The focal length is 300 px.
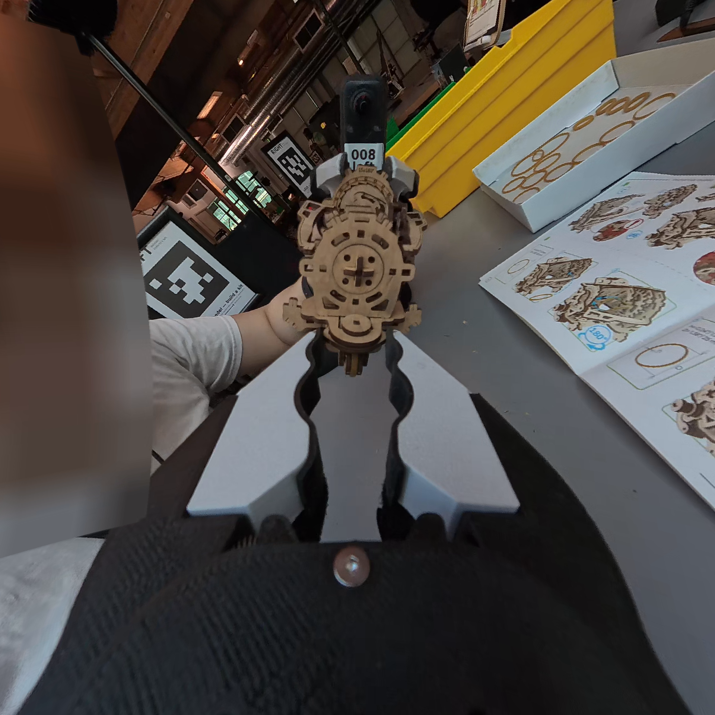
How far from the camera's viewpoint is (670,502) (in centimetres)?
12.1

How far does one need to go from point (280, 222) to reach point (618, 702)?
5579 mm

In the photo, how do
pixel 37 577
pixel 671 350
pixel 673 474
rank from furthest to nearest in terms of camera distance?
pixel 37 577 → pixel 671 350 → pixel 673 474

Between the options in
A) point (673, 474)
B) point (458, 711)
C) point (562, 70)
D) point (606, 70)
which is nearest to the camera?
point (458, 711)

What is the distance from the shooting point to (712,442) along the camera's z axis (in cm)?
11.9

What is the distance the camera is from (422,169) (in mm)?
418

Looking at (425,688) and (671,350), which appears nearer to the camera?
(425,688)

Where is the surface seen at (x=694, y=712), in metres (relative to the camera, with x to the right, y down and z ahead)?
(0.102, 0.107, 0.091)

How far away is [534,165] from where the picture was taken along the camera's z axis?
370 mm

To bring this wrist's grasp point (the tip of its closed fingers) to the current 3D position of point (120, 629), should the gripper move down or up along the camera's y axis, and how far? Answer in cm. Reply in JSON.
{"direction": "down", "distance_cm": 5.5}

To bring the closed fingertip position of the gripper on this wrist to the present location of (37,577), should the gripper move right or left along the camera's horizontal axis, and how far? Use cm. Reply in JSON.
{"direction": "left", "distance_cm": 25.6}

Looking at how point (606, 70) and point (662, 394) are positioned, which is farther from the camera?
point (606, 70)

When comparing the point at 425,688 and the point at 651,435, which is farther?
the point at 651,435

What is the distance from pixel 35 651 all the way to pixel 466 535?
34.8 cm

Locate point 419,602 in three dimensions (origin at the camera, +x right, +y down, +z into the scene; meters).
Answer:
(0.010, 0.038, 0.046)

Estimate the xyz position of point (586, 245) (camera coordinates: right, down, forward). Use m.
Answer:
(0.169, -0.083, 0.222)

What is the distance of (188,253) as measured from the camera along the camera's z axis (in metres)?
0.77

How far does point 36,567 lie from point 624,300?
18.42 inches

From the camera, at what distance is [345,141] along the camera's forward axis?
11.74 inches

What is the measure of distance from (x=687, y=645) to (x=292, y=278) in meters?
1.64

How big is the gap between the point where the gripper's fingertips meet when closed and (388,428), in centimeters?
12.8

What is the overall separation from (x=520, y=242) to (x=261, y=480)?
0.32m

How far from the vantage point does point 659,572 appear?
0.367 ft

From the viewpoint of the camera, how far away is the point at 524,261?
0.871ft

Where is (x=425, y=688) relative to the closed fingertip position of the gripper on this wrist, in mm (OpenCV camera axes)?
(10, 56, -115)

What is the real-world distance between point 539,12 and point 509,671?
71.0 centimetres

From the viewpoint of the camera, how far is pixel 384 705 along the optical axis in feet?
0.12
